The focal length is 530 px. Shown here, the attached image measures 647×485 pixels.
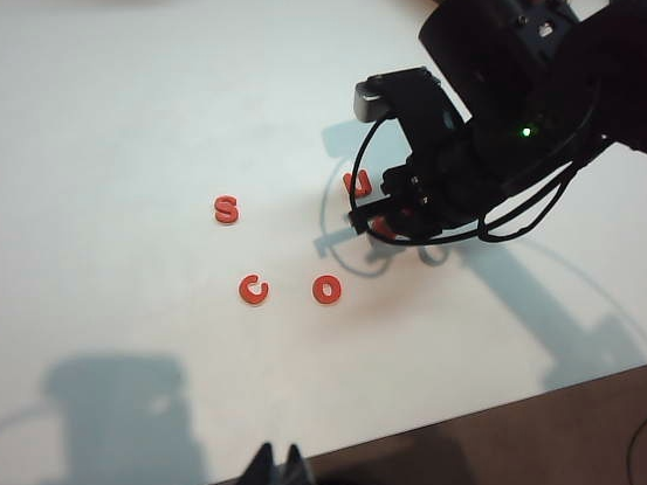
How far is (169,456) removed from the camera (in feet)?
1.283

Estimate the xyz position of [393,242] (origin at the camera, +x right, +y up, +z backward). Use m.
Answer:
(0.055, 0.000, -0.414)

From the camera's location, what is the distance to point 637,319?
0.507 meters

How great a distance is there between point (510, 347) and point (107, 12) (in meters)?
0.479

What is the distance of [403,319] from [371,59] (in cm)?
26.8

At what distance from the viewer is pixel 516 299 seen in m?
0.489

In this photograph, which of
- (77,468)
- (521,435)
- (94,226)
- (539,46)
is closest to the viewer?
(539,46)

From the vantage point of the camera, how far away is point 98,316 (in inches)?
16.26

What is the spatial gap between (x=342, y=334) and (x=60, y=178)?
0.266 meters

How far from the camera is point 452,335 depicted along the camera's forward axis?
0.465 m

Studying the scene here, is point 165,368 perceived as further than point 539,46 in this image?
Yes

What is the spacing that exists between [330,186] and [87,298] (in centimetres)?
22.4

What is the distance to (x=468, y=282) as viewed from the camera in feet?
1.591

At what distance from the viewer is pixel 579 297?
0.503 m

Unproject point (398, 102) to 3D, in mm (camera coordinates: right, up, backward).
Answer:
(55, 103, -393)

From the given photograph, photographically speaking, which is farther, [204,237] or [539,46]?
[204,237]

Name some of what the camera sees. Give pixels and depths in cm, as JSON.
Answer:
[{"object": "letters", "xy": [253, 289], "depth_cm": 44.3}]

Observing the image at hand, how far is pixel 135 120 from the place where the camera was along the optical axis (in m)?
0.471
